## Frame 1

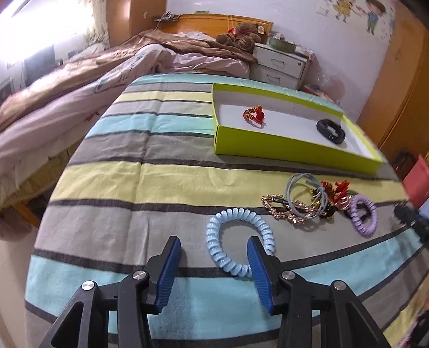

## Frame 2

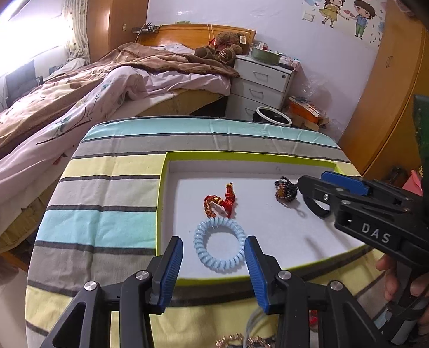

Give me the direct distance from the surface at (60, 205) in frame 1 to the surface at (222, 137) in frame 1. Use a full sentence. The distance of the surface at (60, 205) in frame 1 from the surface at (222, 137) in frame 1 is about 0.172m.
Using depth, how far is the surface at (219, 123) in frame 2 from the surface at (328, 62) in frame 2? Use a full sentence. The direct distance between the surface at (219, 123) in frame 2 and the surface at (328, 62) in frame 2 works out to 1.486m.
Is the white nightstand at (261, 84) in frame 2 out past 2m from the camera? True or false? false
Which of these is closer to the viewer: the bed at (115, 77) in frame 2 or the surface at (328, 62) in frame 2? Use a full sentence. The nearer to the camera, of the bed at (115, 77) in frame 2 and the surface at (328, 62) in frame 2, is the bed at (115, 77) in frame 2.
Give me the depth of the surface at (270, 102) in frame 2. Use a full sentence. Seen from the camera, the surface at (270, 102) in frame 2 lies at a depth of 1.156m.
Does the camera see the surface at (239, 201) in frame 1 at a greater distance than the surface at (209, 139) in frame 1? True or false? false
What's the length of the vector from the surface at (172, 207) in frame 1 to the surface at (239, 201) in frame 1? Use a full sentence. The segment joining the surface at (172, 207) in frame 1 and the surface at (239, 201) in frame 1 has a length of 0.057m.
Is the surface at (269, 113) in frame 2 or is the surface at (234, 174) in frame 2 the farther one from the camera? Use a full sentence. Between the surface at (234, 174) in frame 2 and the surface at (269, 113) in frame 2, the one that lies farther from the camera is the surface at (269, 113) in frame 2.
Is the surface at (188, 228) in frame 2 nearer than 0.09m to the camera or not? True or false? false
